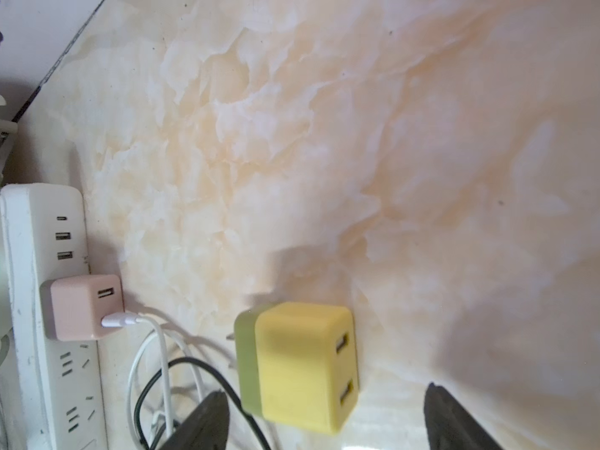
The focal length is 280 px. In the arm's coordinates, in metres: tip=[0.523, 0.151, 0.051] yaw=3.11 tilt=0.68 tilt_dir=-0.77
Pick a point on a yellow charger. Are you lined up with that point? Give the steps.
Yellow charger: at (295, 341)
Spot straight below the gripper: (348, 384)
Gap right in the image ≈ -0.017 m
Gap up in the image ≈ 0.015 m
Image right, in the arm's axes = (cos(yaw), sin(yaw)) = (cos(3.11), sin(3.11)) = (-1.000, 0.032)
Image up, in the arm's axes = (-sin(yaw), cos(yaw)) = (-0.032, -1.000)
Move = gap right × image right + gap up × image up = -0.017 × (-1.000, 0.032) + 0.015 × (-0.032, -1.000) = (0.017, -0.016) m
New position = tip + move = (0.523, 0.151) + (0.017, -0.016) = (0.540, 0.135) m
Length of the move = √(0.017² + (-0.016)²) = 0.023 m
Lined up (within 0.02 m)? 0.023 ≥ 0.02, so no
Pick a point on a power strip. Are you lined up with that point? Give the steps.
Power strip: at (42, 208)
Spot straight below the gripper: (348, 384)
Gap right in the image ≈ -0.247 m
Gap up in the image ≈ 0.071 m
Image right, in the arm's axes = (cos(yaw), sin(yaw)) = (cos(3.11), sin(3.11)) = (-1.000, 0.032)
Image up, in the arm's axes = (-sin(yaw), cos(yaw)) = (-0.032, -1.000)
Move = gap right × image right + gap up × image up = -0.247 × (-1.000, 0.032) + 0.071 × (-0.032, -1.000) = (0.245, -0.079) m
New position = tip + move = (0.523, 0.151) + (0.245, -0.079) = (0.768, 0.072) m
Length of the move = √(0.245² + (-0.079)²) = 0.257 m
Lined up (within 0.02 m)? 0.257 ≥ 0.02, so no
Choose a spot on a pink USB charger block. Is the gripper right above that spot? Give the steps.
Pink USB charger block: at (86, 297)
Spot straight below the gripper: (348, 384)
Gap right in the image ≈ -0.197 m
Gap up in the image ≈ 0.012 m
Image right, in the arm's axes = (cos(yaw), sin(yaw)) = (cos(3.11), sin(3.11)) = (-1.000, 0.032)
Image up, in the arm's axes = (-sin(yaw), cos(yaw)) = (-0.032, -1.000)
Move = gap right × image right + gap up × image up = -0.197 × (-1.000, 0.032) + 0.012 × (-0.032, -1.000) = (0.197, -0.018) m
New position = tip + move = (0.523, 0.151) + (0.197, -0.018) = (0.720, 0.133) m
Length of the move = √(0.197² + (-0.018)²) = 0.198 m
Lined up (within 0.02 m)? 0.198 ≥ 0.02, so no
